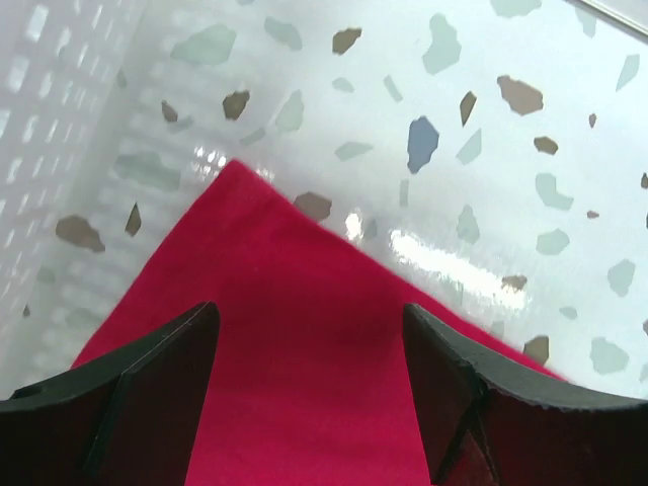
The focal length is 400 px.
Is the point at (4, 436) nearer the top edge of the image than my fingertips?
No.
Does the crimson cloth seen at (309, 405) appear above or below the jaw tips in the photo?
The crimson cloth seen at (309, 405) appears below the jaw tips in the photo.
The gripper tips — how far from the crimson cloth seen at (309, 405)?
Something like 46 millimetres.
